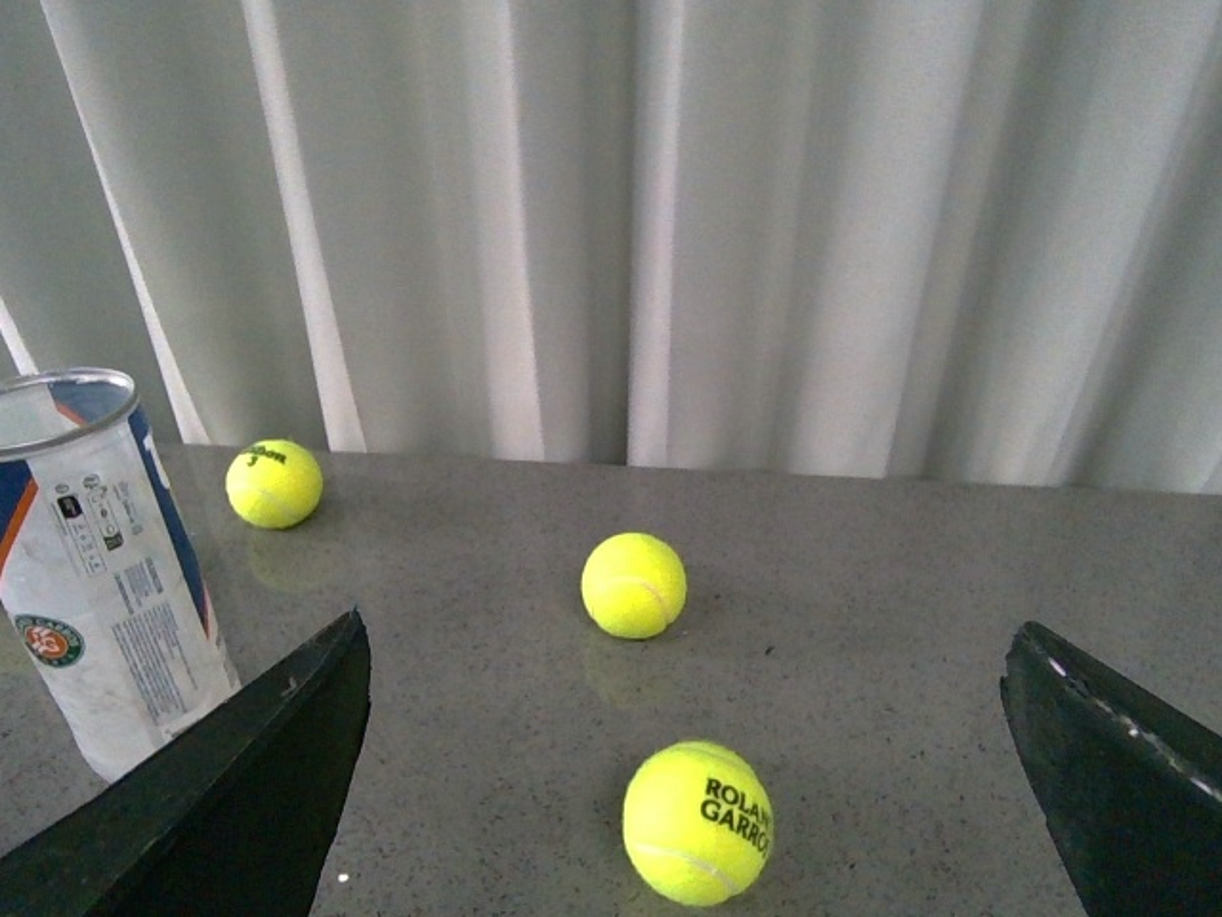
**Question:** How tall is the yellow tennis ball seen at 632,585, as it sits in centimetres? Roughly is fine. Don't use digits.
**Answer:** six centimetres

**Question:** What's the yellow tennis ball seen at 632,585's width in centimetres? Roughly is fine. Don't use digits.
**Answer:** seven centimetres

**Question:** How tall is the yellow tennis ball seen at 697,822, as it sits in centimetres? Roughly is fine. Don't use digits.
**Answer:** seven centimetres

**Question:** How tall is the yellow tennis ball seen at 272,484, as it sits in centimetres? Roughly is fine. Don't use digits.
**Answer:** seven centimetres

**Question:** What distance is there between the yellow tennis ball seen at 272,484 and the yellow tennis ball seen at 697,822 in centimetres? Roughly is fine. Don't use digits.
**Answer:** forty-one centimetres

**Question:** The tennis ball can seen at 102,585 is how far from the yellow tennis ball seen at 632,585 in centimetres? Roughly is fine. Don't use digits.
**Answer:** twenty-seven centimetres

